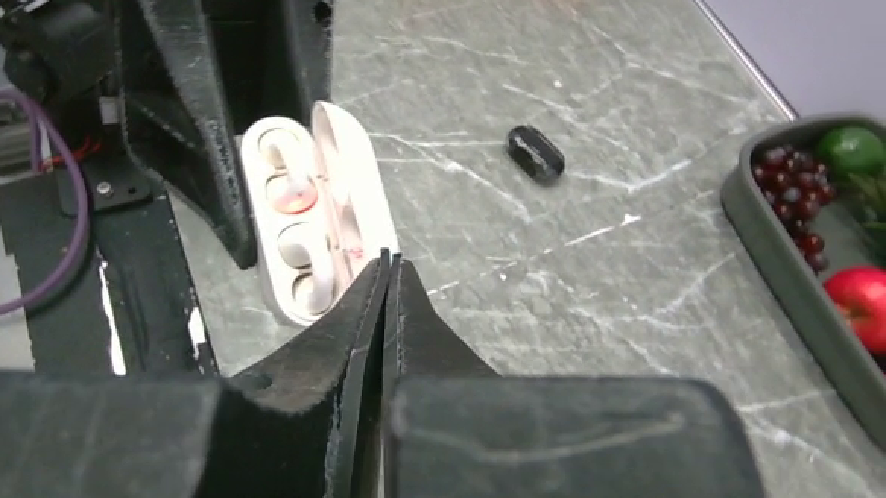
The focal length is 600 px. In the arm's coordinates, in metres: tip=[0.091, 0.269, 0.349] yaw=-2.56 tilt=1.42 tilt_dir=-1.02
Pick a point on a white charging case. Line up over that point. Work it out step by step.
White charging case: at (319, 246)
Spot straight below the gripper: (318, 457)
Offset right in the image ≈ -0.017 m
Offset up in the image ≈ 0.017 m
Image right, in the arm's axes = (cos(yaw), sin(yaw)) = (cos(-2.56), sin(-2.56)) = (-0.836, -0.549)
Image up, in the arm's axes = (-sin(yaw), cos(yaw)) = (0.549, -0.836)
Move = offset right × image right + offset up × image up = -0.017 × (-0.836, -0.549) + 0.017 × (0.549, -0.836) = (0.024, -0.005) m
Target = tip + move = (0.091, 0.269) + (0.024, -0.005) = (0.115, 0.264) m
Distance to move = √(0.024² + (-0.005)²) = 0.025 m
Already lined up (within 0.02 m)? 0.025 ≥ 0.02, so no
